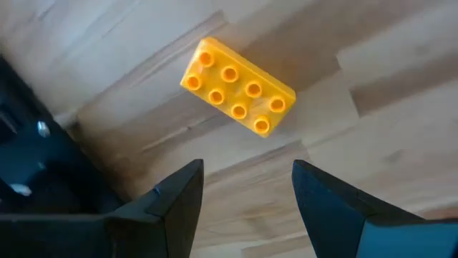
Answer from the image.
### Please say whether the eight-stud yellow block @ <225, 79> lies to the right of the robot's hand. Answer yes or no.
No.

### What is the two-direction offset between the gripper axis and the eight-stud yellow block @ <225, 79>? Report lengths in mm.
13 left, 38 up

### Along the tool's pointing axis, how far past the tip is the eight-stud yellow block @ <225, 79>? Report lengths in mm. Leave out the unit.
38

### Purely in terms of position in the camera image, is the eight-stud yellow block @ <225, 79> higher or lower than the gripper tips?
Higher.

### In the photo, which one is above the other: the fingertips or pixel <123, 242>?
The fingertips.

